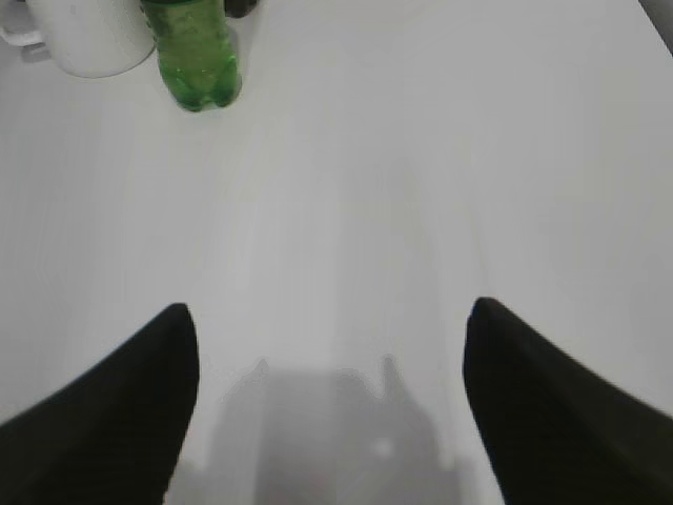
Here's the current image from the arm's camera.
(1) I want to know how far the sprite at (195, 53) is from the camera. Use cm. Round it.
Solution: Somewhere near 36 cm.
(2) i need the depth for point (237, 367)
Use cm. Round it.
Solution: I'd say 28 cm.
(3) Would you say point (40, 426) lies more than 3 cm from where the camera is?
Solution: yes
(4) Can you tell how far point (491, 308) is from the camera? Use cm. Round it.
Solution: The camera is 11 cm from point (491, 308).
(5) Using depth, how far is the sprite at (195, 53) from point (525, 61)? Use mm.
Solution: Looks like 262 mm.
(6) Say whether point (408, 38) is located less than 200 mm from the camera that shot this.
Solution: no
